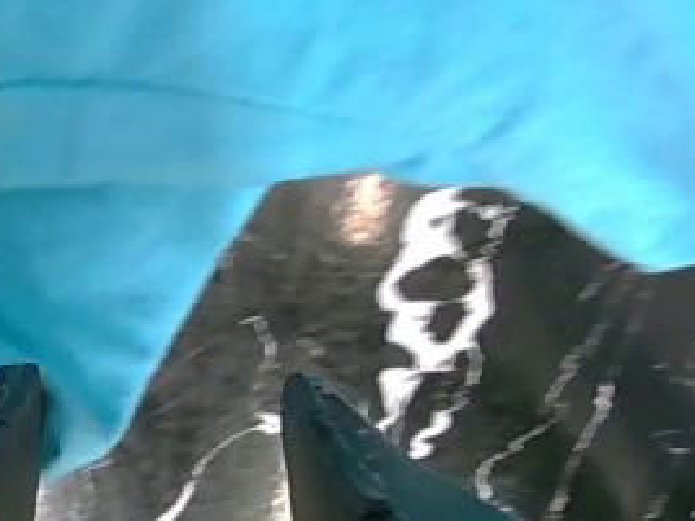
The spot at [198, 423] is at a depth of 19.8 cm.
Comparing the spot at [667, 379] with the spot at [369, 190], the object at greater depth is the spot at [667, 379].
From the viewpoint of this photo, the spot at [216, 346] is 18.9 cm away.
